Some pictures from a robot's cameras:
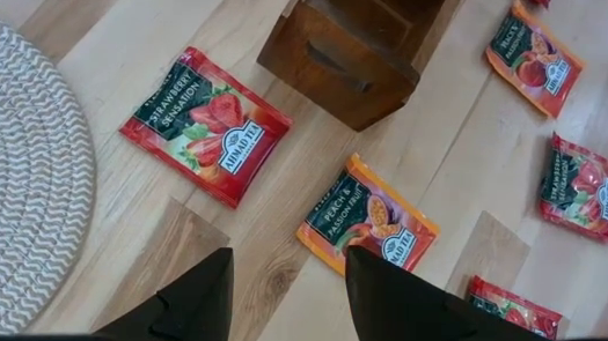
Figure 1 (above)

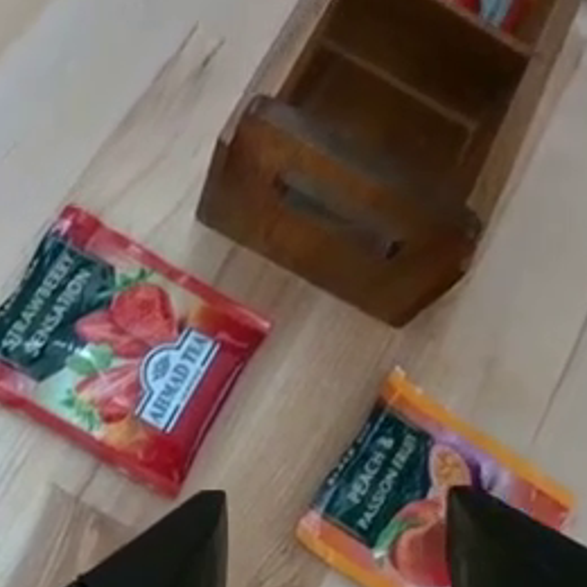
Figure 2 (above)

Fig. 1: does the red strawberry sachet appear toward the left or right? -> left
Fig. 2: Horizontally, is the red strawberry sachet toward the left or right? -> left
